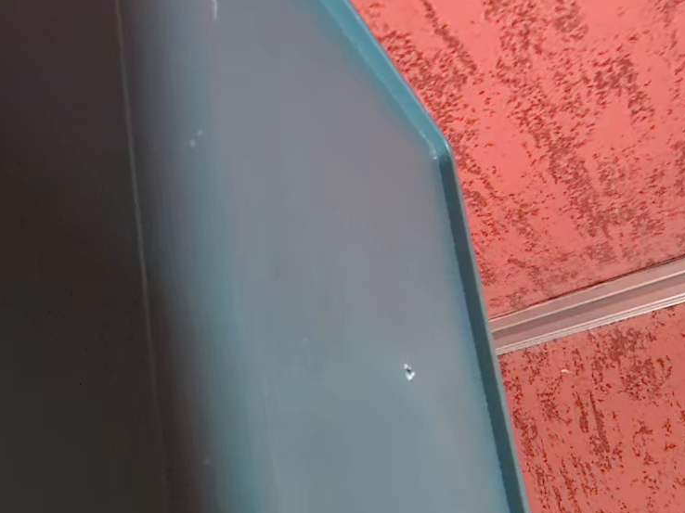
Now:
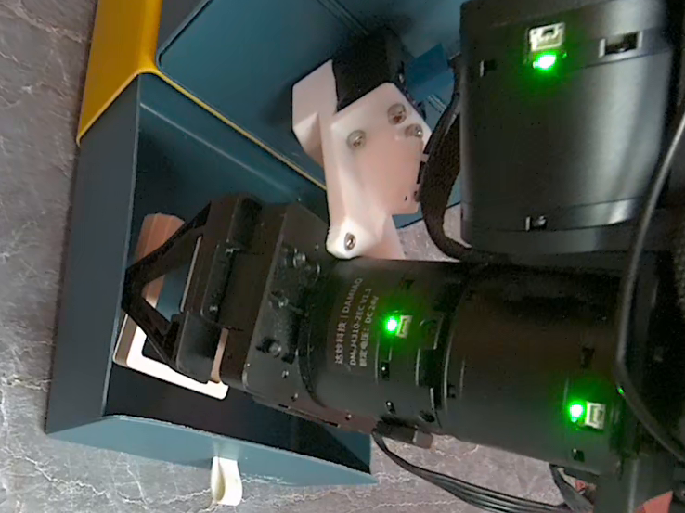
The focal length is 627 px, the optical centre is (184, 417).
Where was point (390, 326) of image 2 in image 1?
out of view
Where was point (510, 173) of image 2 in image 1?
moved
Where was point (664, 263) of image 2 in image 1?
out of view
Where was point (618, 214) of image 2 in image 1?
out of view
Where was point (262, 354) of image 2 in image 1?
out of view
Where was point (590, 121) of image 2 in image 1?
out of view
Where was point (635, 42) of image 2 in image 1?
out of view
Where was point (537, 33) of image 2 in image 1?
moved
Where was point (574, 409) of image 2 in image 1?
out of view
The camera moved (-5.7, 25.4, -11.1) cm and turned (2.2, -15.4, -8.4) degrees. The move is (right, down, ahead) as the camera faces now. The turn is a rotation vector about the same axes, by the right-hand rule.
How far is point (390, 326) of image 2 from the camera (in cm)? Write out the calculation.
Match in image 1: out of view, so can't triangulate
Estimated depth ≈ 20.7 cm
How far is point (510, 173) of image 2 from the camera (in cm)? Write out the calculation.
Match in image 1: it moved, so can't triangulate
Estimated depth ≈ 15.3 cm
